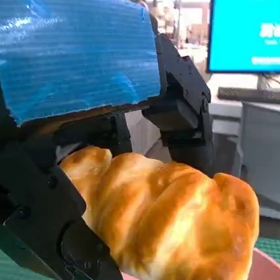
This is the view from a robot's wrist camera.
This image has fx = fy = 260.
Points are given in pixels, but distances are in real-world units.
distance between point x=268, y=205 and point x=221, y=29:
28.5 in.
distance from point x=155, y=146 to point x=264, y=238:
78.0 in.
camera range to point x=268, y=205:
38.8 in.
